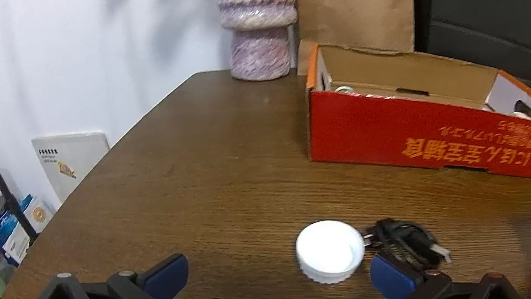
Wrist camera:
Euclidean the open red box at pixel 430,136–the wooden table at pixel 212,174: 0.203m
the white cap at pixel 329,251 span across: 0.042m
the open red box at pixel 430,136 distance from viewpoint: 0.229m
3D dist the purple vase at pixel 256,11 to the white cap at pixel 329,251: 0.384m
